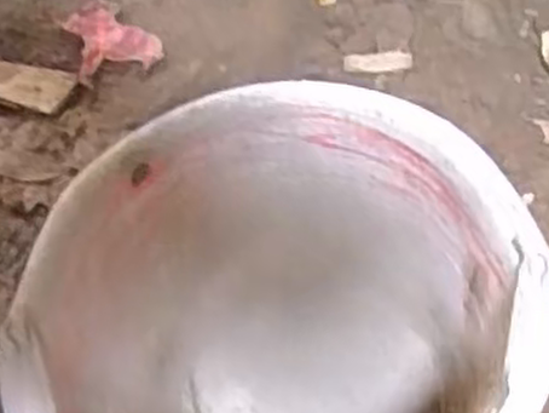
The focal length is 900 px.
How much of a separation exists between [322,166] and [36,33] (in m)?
0.35

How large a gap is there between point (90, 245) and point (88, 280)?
0.02 m

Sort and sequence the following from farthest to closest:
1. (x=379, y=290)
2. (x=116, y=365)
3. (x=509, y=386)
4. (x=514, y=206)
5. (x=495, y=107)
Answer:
(x=495, y=107) → (x=379, y=290) → (x=116, y=365) → (x=514, y=206) → (x=509, y=386)

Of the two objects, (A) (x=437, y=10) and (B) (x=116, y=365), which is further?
(A) (x=437, y=10)

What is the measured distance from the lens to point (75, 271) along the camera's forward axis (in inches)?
17.71

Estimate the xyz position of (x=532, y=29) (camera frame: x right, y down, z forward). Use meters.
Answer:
(0.209, -0.143, 0.721)

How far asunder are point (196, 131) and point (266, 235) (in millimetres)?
88

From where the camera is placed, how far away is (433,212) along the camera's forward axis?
480 millimetres

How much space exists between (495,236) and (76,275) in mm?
205

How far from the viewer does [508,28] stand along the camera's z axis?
0.72m

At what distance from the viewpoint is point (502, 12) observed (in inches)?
28.70

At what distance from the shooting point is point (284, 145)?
504 millimetres

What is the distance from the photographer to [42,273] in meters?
0.44

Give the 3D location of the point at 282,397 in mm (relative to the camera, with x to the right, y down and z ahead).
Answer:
(5, 120, 560)

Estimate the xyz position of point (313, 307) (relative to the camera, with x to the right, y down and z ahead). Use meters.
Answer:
(0.025, 0.063, 0.558)

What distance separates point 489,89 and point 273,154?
0.823 feet

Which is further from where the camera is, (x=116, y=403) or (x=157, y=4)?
(x=157, y=4)

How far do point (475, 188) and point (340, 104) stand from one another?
0.09 meters

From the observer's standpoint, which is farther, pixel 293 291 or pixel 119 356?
pixel 293 291

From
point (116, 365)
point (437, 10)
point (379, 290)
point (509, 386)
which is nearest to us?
point (509, 386)

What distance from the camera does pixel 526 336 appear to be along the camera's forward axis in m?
0.38

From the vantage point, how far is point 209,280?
543mm

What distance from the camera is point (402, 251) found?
52.2 cm
